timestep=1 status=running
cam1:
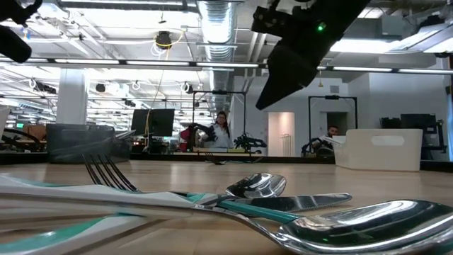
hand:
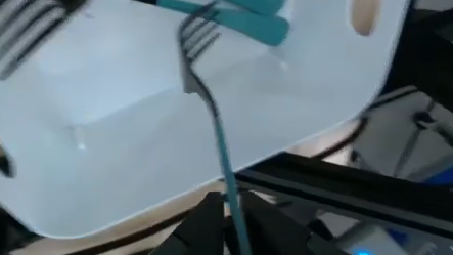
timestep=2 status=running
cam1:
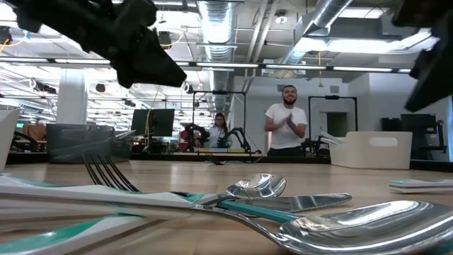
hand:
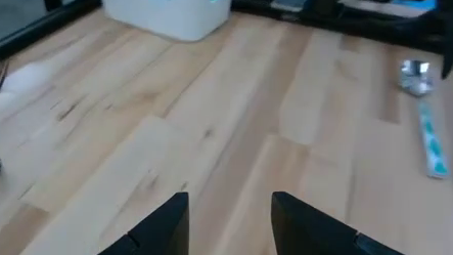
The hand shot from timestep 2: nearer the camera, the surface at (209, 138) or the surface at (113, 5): the surface at (209, 138)
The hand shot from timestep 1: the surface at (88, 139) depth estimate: 213 millimetres
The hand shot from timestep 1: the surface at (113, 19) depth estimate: 184 millimetres
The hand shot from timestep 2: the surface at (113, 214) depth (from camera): 263 millimetres
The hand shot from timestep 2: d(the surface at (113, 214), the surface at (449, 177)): 320 millimetres
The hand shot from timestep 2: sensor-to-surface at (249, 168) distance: 319 millimetres
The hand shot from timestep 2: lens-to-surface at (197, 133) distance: 350 millimetres
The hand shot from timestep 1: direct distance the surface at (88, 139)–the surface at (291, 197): 134 millimetres
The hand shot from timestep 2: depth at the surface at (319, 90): 434 millimetres
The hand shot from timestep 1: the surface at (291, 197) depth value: 186 millimetres
